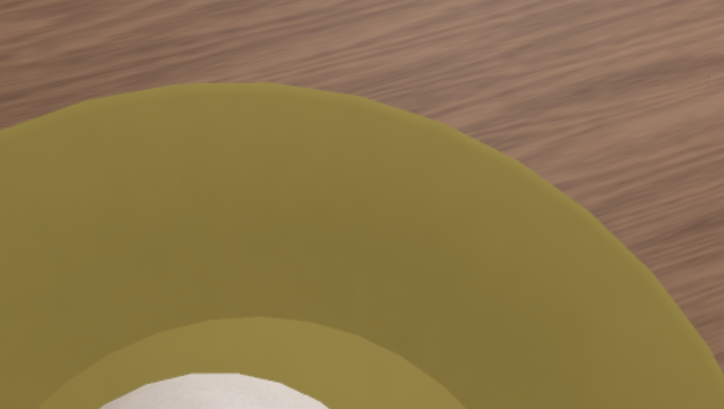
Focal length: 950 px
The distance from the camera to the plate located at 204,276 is 21.5 cm.
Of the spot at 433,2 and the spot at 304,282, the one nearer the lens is the spot at 304,282.
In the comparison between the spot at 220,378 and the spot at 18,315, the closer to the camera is the spot at 220,378.
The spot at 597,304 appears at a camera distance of 22.8 cm.
